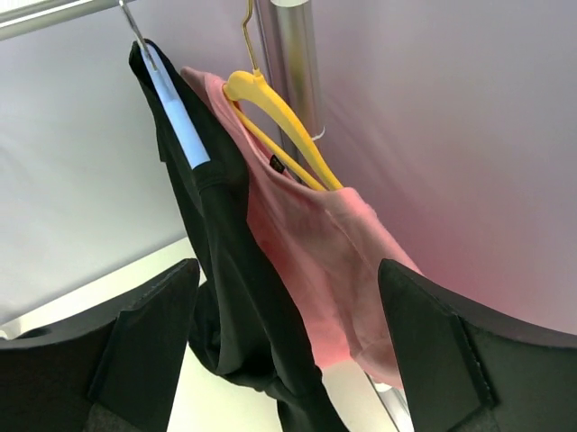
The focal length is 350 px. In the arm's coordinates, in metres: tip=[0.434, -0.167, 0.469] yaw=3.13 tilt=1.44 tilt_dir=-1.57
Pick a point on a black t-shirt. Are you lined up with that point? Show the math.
Black t-shirt: pixel (261, 351)
Spot straight below the gripper: (299, 304)
Gap right in the picture ≈ -0.050 m
Gap up in the picture ≈ 0.009 m (as if seen from straight overhead; perspective puts the point's pixel below the landing spot)
Picture right, in the arm's axes = (cos(yaw), sin(yaw)) = (cos(3.13), sin(3.13)) = (-1.000, 0.012)
Picture up, in the arm's axes = (-sin(yaw), cos(yaw)) = (-0.012, -1.000)
Move = gap right × picture right + gap up × picture up = -0.050 × (-1.000, 0.012) + 0.009 × (-0.012, -1.000) = (0.050, -0.010) m
Goal = tip + move = (0.434, -0.167) + (0.050, -0.010) = (0.484, -0.177) m
Length of the move = √(0.050² + (-0.010)²) = 0.051 m
Lined up (within 0.02 m)? 0.051 ≥ 0.02, so no
